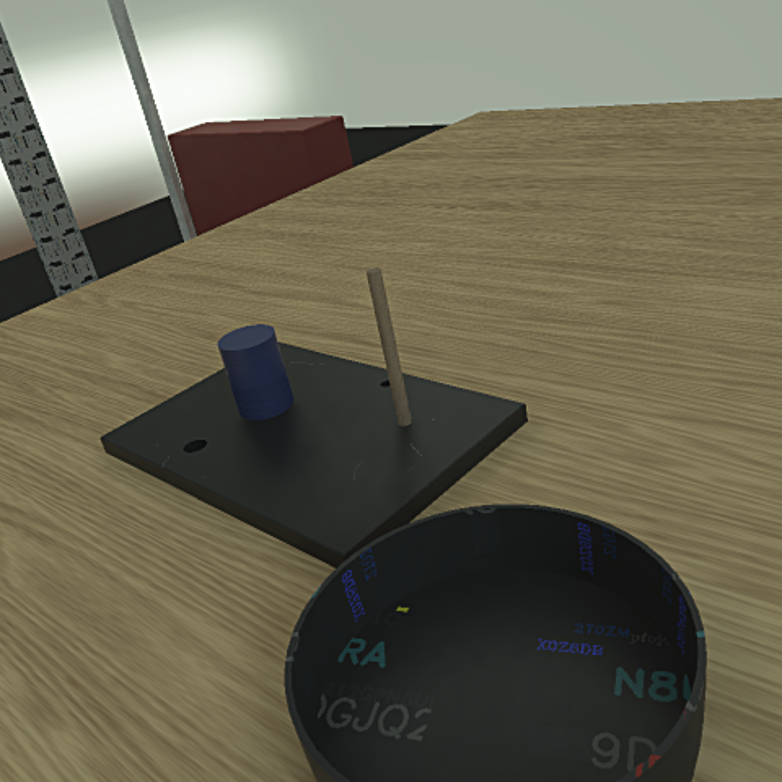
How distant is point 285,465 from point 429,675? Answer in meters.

0.119

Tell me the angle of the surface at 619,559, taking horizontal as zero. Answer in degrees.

88

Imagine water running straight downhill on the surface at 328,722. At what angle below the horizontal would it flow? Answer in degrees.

0

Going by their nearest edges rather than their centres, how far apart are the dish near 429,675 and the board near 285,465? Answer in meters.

0.023

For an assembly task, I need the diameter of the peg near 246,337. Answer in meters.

0.025

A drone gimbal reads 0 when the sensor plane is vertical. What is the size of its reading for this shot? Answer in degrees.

28

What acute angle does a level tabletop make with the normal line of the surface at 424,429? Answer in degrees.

90

